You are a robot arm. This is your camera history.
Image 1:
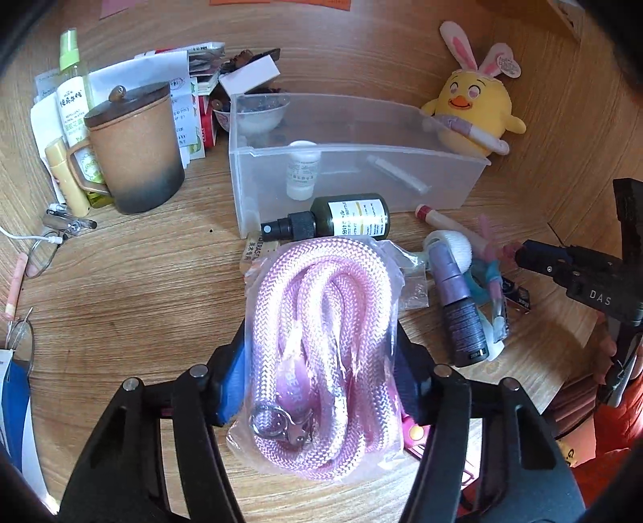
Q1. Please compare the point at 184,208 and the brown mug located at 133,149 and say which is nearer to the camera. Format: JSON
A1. {"estimate": "brown mug located at 133,149"}

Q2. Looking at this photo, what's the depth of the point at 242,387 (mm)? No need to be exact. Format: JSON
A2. {"estimate_mm": 81}

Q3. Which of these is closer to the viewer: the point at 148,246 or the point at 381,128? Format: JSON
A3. {"estimate": "point at 148,246"}

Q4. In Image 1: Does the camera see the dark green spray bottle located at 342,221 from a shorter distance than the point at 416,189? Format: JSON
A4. {"estimate": true}

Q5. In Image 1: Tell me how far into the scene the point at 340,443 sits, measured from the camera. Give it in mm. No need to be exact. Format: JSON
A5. {"estimate_mm": 74}

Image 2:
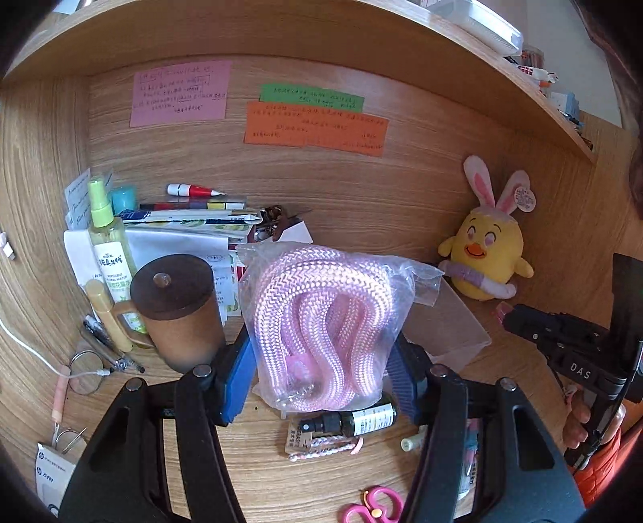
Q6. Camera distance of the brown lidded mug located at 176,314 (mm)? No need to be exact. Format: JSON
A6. {"estimate_mm": 181}

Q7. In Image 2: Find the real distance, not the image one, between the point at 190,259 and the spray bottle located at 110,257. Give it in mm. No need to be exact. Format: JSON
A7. {"estimate_mm": 89}

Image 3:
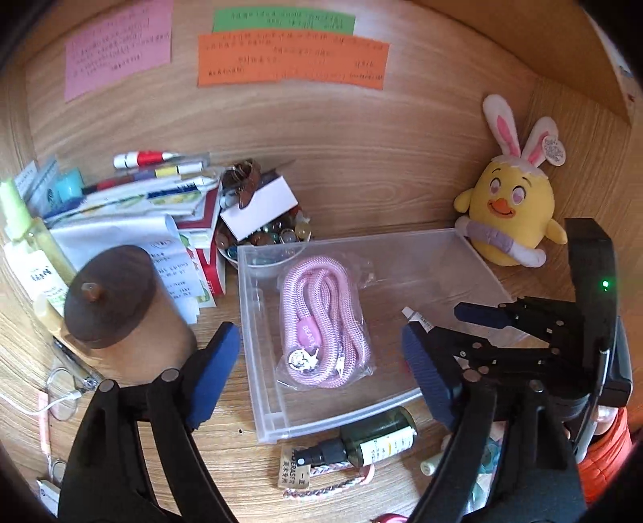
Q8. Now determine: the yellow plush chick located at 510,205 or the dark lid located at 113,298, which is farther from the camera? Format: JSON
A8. {"estimate": "yellow plush chick"}

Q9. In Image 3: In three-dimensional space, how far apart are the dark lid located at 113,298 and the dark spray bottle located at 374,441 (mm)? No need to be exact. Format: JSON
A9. {"estimate_mm": 206}

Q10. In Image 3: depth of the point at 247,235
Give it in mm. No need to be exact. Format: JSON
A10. {"estimate_mm": 241}

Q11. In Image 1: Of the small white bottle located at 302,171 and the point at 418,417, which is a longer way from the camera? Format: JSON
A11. {"estimate": "small white bottle located at 302,171"}

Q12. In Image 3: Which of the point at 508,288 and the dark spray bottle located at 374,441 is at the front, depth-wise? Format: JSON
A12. {"estimate": "dark spray bottle located at 374,441"}

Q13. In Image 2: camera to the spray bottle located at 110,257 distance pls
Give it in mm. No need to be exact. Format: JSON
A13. {"estimate_mm": 171}

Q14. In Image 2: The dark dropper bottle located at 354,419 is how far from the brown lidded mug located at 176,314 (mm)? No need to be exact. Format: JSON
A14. {"estimate_mm": 185}

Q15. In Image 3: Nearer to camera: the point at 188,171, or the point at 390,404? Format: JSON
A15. {"estimate": "point at 390,404"}

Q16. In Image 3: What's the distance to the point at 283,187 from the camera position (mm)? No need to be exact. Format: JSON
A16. {"estimate_mm": 230}

